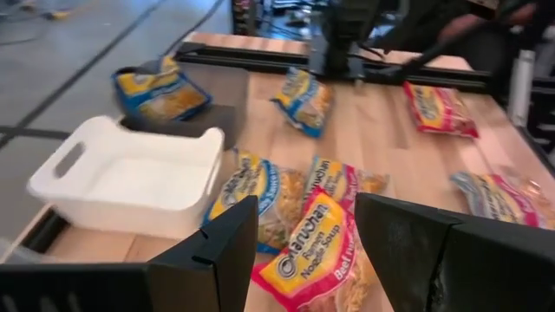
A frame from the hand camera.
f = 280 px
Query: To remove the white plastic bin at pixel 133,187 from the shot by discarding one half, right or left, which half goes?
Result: left
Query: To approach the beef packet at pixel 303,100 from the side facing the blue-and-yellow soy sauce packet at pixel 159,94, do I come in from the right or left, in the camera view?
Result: left
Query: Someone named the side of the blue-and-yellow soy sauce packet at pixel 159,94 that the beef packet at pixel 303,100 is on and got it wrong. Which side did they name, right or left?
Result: left
